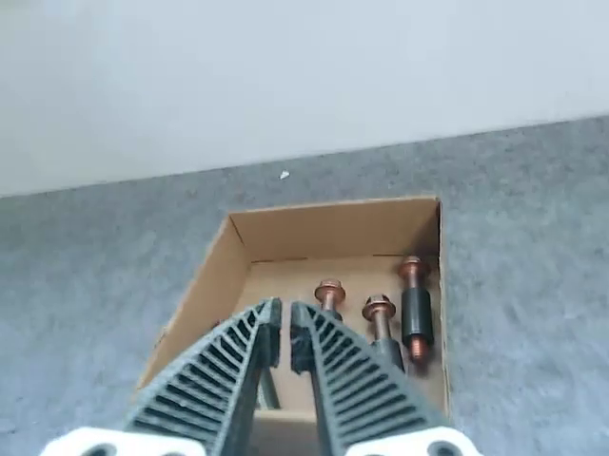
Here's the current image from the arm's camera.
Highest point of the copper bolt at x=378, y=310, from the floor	1.7 cm
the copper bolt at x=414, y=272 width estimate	1.8 cm
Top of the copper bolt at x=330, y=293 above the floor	1.9 cm
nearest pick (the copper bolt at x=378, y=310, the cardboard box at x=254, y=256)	The copper bolt
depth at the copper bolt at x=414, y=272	28.3 cm
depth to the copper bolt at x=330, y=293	29.0 cm
